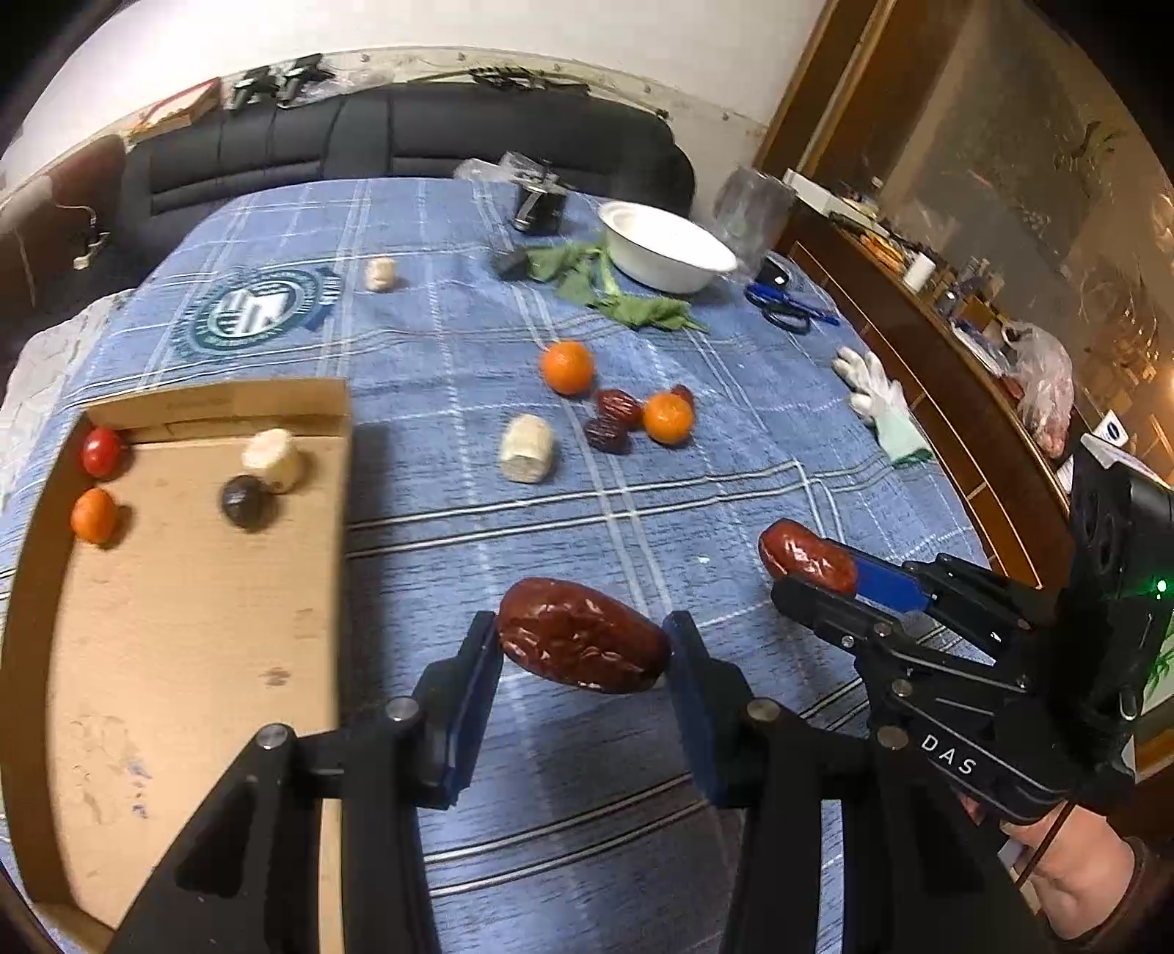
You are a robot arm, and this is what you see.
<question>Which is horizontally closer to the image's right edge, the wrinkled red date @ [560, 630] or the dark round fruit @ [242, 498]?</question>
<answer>The wrinkled red date</answer>
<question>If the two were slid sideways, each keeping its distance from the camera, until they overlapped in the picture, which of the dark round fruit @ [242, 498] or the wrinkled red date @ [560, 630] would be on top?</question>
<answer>The wrinkled red date</answer>
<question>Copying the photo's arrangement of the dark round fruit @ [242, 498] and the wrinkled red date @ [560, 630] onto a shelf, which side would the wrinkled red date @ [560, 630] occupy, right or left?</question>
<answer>Right</answer>
